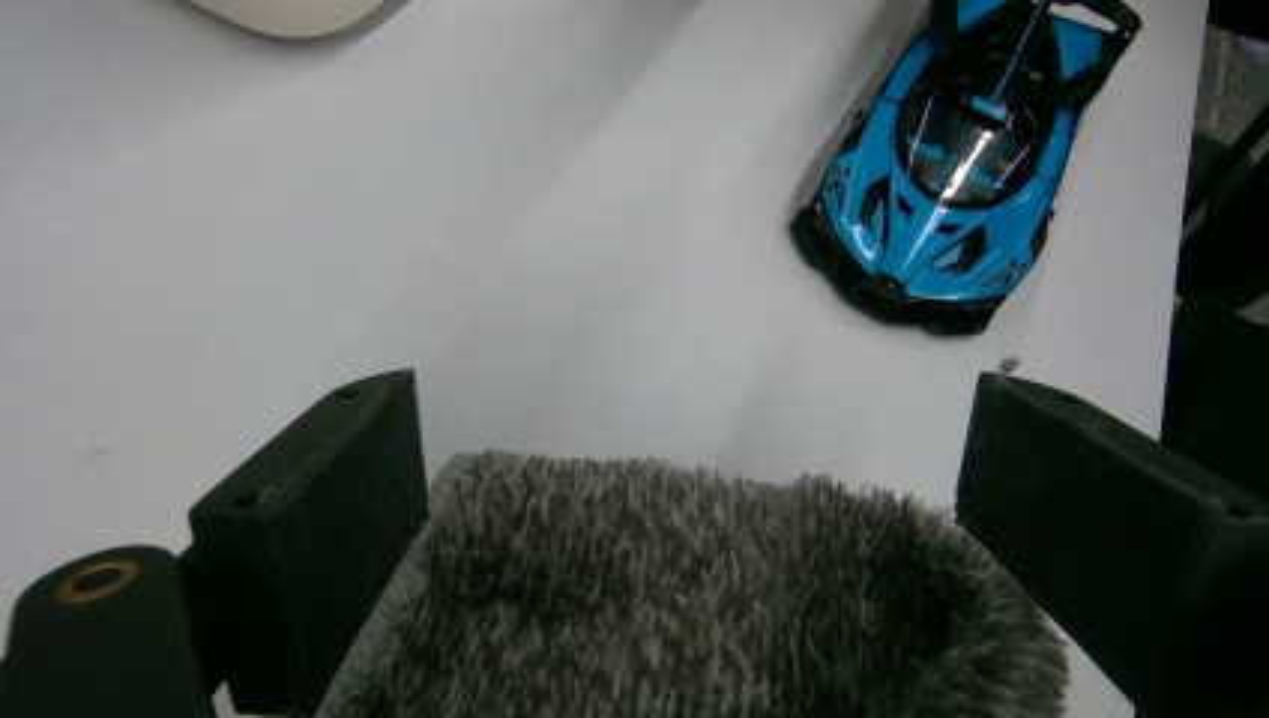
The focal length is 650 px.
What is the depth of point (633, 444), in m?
0.18
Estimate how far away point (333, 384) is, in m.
0.17
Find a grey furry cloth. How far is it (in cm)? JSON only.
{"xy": [615, 587], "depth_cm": 11.8}
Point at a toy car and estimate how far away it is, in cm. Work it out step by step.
Pixel: (926, 213)
Opposite edges: (880, 90), (1056, 193)
Apparent size = √((1056 - 880)² + (193 - 90)²) = 204 px
Actual size ≈ 6.3 cm
Distance = focal length × actual size / apparent size = 650 × 6.3 / 204 = 20.1 cm
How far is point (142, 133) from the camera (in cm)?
20.1
